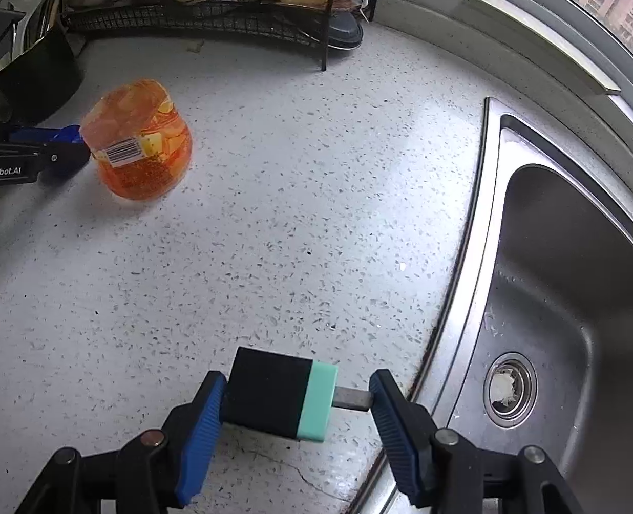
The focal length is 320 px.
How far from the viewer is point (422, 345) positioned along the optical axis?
0.164m

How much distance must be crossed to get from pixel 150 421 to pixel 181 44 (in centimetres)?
34.0

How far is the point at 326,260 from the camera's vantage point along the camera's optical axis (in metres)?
0.176

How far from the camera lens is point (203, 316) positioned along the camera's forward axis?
15.8cm

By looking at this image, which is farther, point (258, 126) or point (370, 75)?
point (370, 75)

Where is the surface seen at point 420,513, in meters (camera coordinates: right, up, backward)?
(0.063, -0.143, -0.127)

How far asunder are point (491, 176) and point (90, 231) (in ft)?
0.972

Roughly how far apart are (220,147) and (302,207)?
0.074 meters

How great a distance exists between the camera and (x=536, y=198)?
0.276 metres

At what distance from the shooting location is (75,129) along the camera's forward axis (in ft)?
0.596

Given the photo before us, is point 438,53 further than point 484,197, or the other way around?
point 438,53

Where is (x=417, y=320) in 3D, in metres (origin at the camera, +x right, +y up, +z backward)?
(0.058, -0.035, -0.169)

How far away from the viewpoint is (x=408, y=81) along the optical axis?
0.251 meters

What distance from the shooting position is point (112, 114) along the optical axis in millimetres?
137

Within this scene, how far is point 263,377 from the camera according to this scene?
0.317 feet

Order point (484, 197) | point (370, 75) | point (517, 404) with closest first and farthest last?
point (484, 197) < point (370, 75) < point (517, 404)

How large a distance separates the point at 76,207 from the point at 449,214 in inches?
10.34

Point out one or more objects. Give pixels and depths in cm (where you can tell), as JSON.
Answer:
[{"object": "jar", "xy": [141, 138], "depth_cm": 13.6}, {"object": "steel sink", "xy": [578, 305]}]
